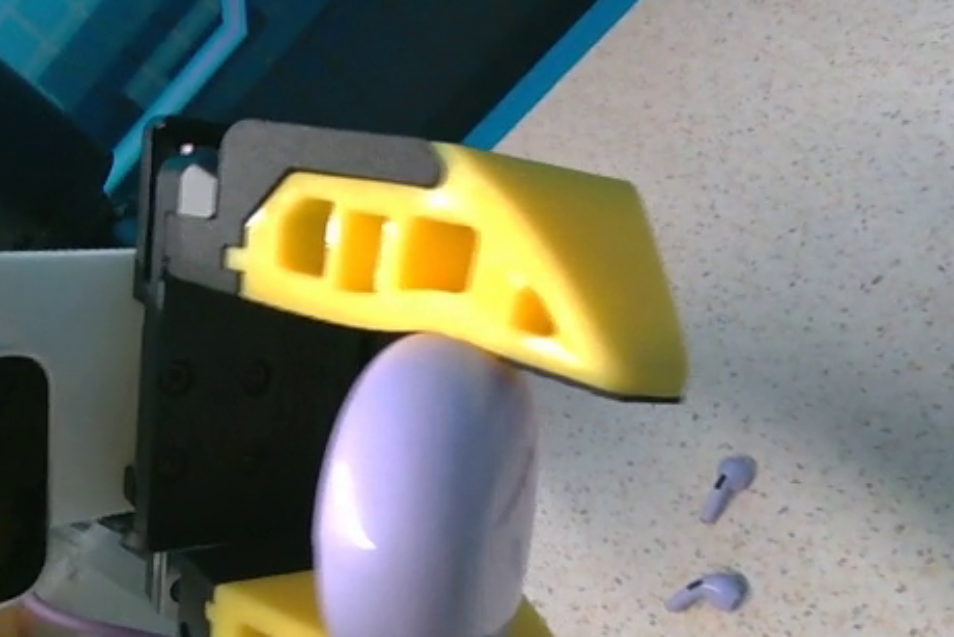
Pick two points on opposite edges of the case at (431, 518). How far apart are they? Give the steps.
Physical size ≈ 2.7 cm
Opposite edges: (316, 505), (532, 530)
Size in pixels = sqrt((532 - 316)^2 + (530 - 505)^2) = 217 px
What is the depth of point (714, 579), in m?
0.346
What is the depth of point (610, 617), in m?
0.381
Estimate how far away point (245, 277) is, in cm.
12.4
